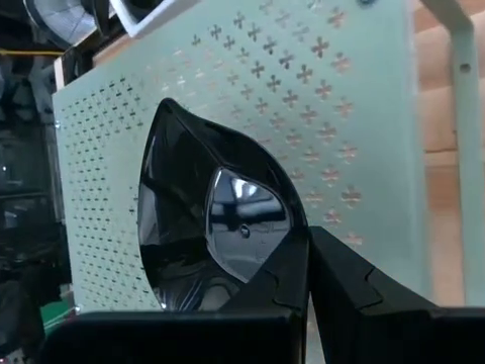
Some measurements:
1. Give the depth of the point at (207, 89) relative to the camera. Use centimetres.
Somewhere near 16.9 cm.
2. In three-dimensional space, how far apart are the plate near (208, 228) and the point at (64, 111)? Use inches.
It's about 9.5 in.
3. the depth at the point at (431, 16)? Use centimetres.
Its depth is about 22.1 cm.
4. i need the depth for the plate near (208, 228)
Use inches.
Around 5.1 in.
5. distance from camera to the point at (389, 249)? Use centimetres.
It's roughly 10.6 cm from the lens.
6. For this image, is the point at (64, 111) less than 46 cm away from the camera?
yes
